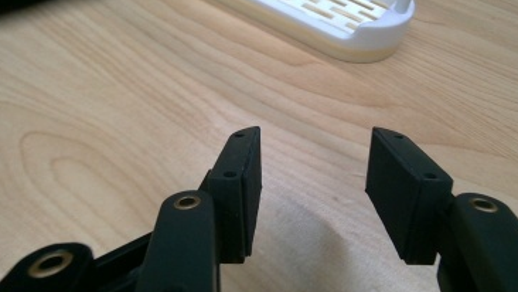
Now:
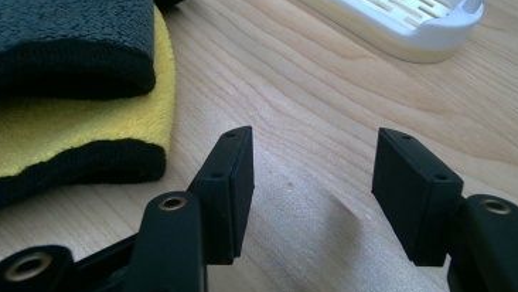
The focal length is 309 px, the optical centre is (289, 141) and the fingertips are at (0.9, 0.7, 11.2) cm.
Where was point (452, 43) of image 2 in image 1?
[391, 41]
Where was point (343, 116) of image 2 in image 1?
[292, 120]
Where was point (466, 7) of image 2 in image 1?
[397, 8]
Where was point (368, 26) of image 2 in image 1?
[313, 34]
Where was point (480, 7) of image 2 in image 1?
[410, 6]
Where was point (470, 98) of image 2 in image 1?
[412, 90]
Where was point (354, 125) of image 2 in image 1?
[302, 126]
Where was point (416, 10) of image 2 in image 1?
[357, 15]
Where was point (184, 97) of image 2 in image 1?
[142, 117]
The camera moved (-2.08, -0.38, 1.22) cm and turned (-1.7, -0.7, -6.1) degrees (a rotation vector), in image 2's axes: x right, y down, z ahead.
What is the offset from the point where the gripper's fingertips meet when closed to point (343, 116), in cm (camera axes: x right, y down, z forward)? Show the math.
Match in image 1: (292, 120)
Lens distortion: small
Without the rotation = (292, 120) rotated by (1.7, 0.7, 6.1) degrees = (298, 111)
Shift in x = 298 - 343 = -45 px
Pixels from centre = 298 - 289 = 9 px
Depth = (focal length · move right - pixels from centre · move ahead) / shift = (309 · (-2.08) - 9 · 1.22) / (-45) = (-642.72 - 10.98) / (-45) = -653.7 / (-45) = 14.5 cm
Right of the camera = (x - centre x) · depth / focal length = (343 - 289) · 14.5 / 309 = 2.5 cm
Down from the camera = (y - centre y) · depth / focal length = (116 - 141) · 14.5 / 309 = -1.2 cm
From the fingertips = (right, down, depth) - fingertips = (2.5, -1.2, 14.5) - (0.9, 0.7, 11.2) = (1.6, -1.9, 3.3) cm
Between the fingers? no
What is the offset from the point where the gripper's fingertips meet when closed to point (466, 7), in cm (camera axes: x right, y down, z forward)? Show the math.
Match in image 1: (397, 8)
Lens distortion: small
Without the rotation = (397, 8) rotated by (1.7, 0.7, 6.1) degrees = (417, 9)
Shift in x = 417 - 466 = -49 px
Pixels from centre = 417 - 289 = 128 px
Depth = (focal length · move right - pixels from centre · move ahead) / shift = (309 · (-2.08) - 128 · 1.22) / (-49) = (-642.72 - 156.16) / (-49) = -798.88 / (-49) = 16.3 cm
Right of the camera = (x - centre x) · depth / focal length = (466 - 289) · 16.3 / 309 = 9.3 cm
Down from the camera = (y - centre y) · depth / focal length = (7 - 141) · 16.3 / 309 = -7.1 cm
From the fingertips = (right, down, depth) - fingertips = (9.3, -7.1, 16.3) - (0.9, 0.7, 11.2) = (8.4, -7.8, 5.1) cm
Between the fingers? no
